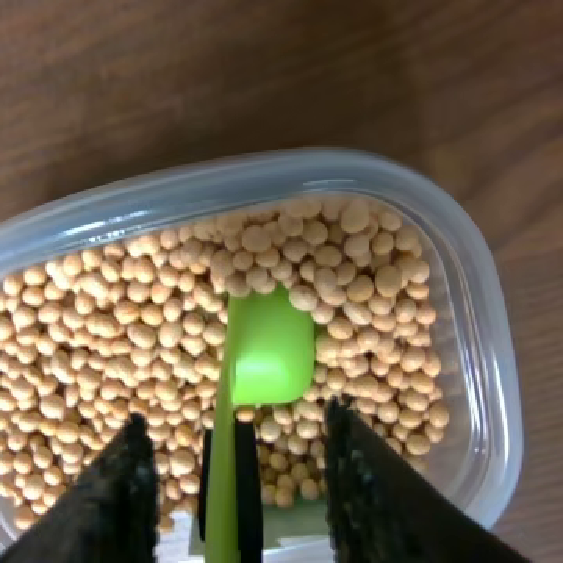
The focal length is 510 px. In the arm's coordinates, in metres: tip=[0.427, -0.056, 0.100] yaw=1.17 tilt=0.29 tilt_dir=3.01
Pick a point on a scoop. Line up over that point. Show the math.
Scoop: at (268, 365)
Where the gripper would land: (237, 383)
Offset right in the image ≈ 0.008 m
Offset up in the image ≈ 0.004 m
Image right, in the arm's axes = (cos(yaw), sin(yaw)) = (cos(1.17), sin(1.17)) = (0.390, 0.921)
Image up, in the arm's axes = (-sin(yaw), cos(yaw)) = (-0.921, 0.390)
Move = offset right × image right + offset up × image up = 0.008 × (0.390, 0.921) + 0.004 × (-0.921, 0.390) = (-0.001, 0.009) m
New position = tip + move = (0.427, -0.056) + (-0.001, 0.009) = (0.426, -0.047) m
Length of the move = √((-0.001)² + 0.009²) = 0.009 m
Already lined up (within 0.02 m)? 0.009 < 0.02, so yes
